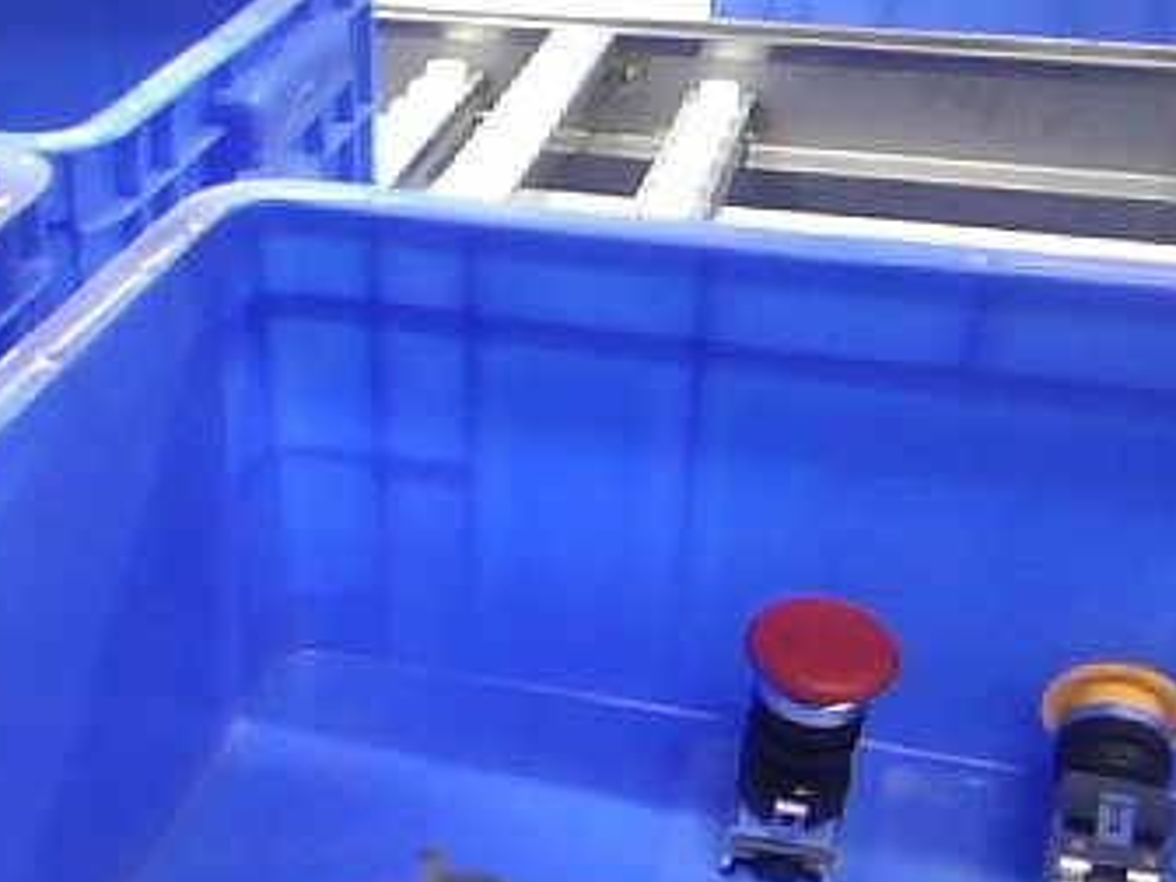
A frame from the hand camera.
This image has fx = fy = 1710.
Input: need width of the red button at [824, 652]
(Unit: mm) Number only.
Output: 37
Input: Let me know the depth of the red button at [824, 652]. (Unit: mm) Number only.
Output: 423
